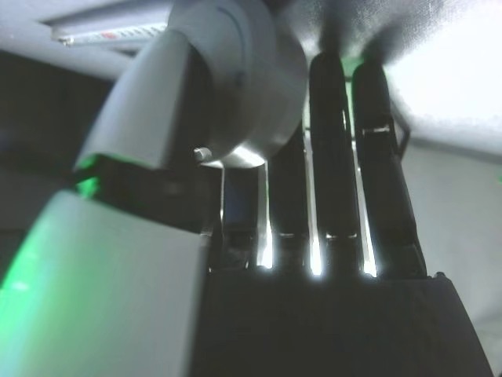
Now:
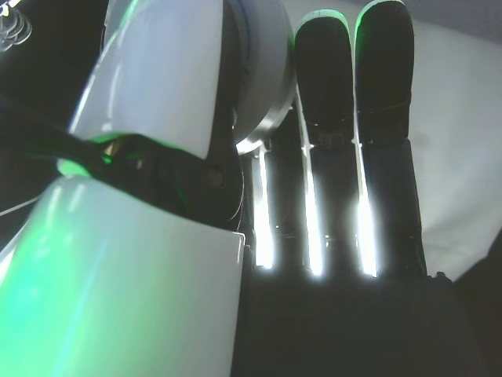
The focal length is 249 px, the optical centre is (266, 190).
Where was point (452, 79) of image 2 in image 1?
[481, 199]
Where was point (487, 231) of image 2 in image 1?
out of view
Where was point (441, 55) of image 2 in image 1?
[468, 180]
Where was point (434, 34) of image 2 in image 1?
[459, 164]
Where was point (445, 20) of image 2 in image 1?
[466, 153]
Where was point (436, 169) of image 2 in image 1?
[480, 271]
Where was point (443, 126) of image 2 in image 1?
[480, 236]
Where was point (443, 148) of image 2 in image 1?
[483, 254]
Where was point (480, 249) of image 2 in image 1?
out of view
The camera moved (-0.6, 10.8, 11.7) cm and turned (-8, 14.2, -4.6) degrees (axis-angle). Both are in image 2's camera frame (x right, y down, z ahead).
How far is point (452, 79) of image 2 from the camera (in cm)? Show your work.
In image 1: (481, 199)
Lens distortion: too large to triangulate
Depth ≈ 27.1 cm
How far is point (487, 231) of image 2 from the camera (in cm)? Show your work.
In image 1: out of view, so can't triangulate
Depth ≈ 28.9 cm
